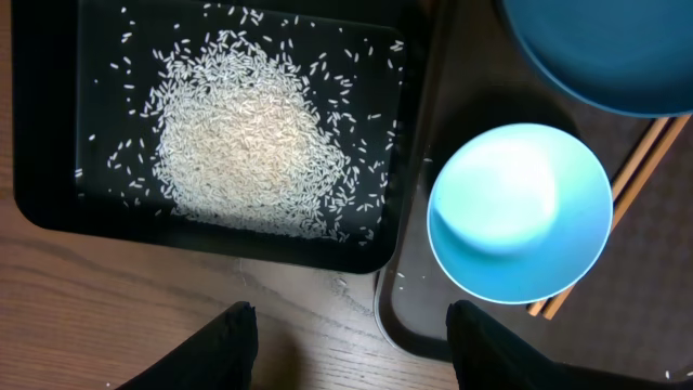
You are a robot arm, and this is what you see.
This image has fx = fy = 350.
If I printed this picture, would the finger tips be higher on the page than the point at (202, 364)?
yep
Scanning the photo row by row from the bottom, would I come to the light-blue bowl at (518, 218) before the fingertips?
nope
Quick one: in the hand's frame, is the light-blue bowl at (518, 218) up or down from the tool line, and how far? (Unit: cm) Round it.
down 6 cm
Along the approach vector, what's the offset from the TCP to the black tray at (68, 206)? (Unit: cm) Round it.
17 cm
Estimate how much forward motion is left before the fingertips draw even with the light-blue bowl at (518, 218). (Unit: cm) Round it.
17 cm
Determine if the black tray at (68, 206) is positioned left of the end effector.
yep
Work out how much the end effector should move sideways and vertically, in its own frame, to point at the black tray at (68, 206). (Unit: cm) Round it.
left 22 cm, down 6 cm
